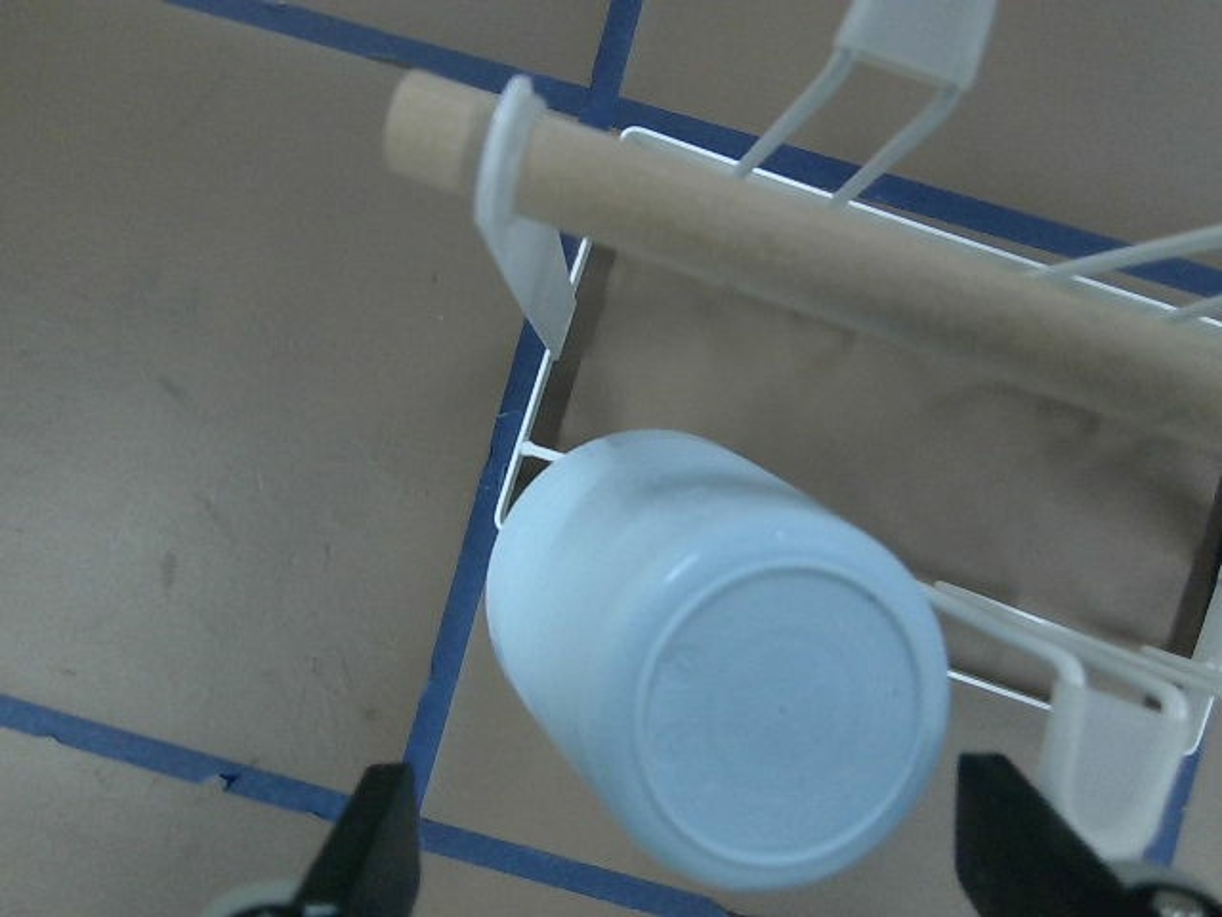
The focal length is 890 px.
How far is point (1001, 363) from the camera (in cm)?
11.4
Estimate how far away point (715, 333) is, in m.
0.284
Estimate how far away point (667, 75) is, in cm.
28.5
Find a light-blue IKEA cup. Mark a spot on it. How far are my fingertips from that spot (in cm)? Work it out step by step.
Where the fingertips would meet: at (680, 778), depth ≈ 16.0 cm
Light-blue IKEA cup: at (718, 648), depth ≈ 12.7 cm
Forward = object depth - fingertip depth = 12.7 - 16.0 = -3.3 cm
Right of the fingertips ≈ 0.3 cm
Down from the fingertips ≈ -3.0 cm
Straight-line distance = sqrt(forward^2 + right^2 + down^2) = sqrt((-3.3)^2 + 0.3^2 + (-3.0)^2) = 4.5 cm
